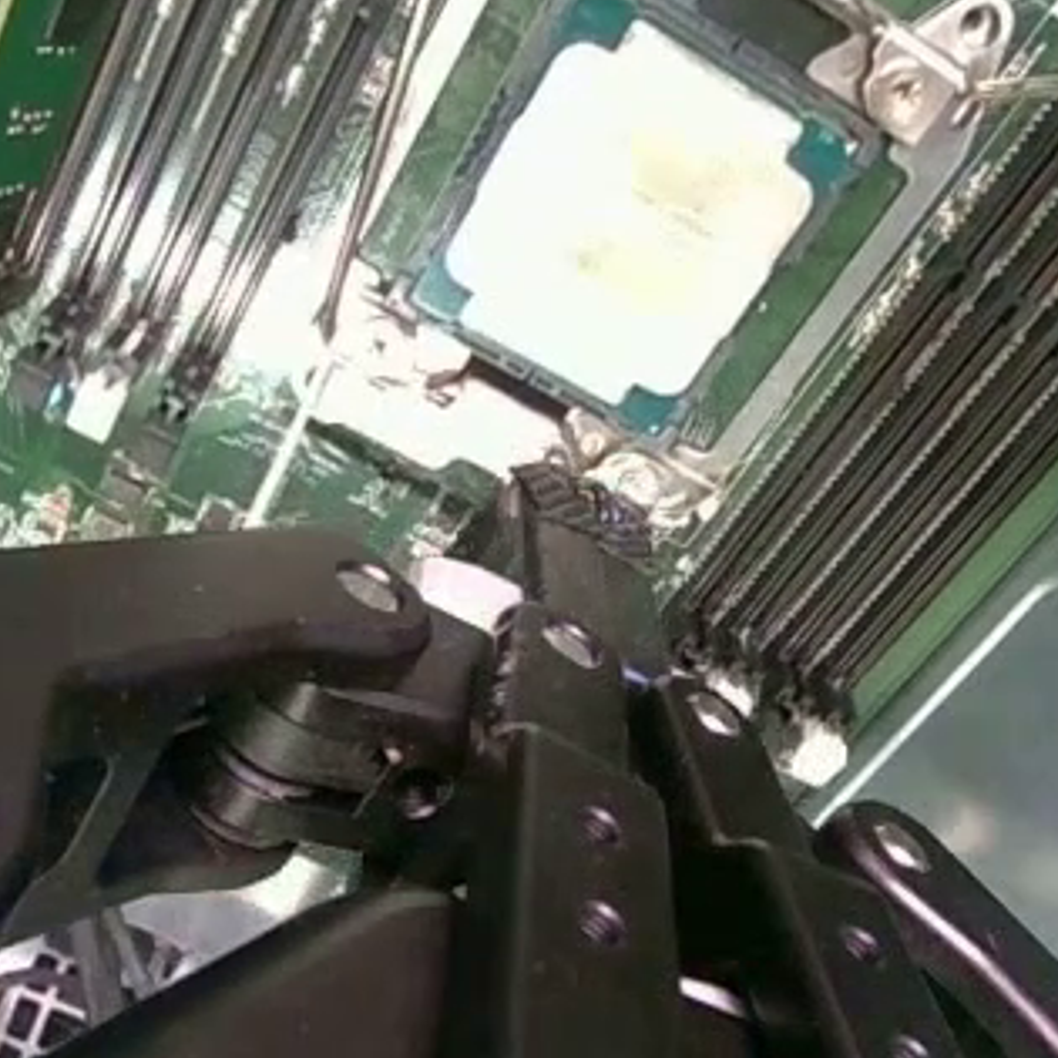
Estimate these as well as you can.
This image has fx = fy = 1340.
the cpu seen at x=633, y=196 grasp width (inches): 1.7
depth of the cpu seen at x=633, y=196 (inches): 7.5
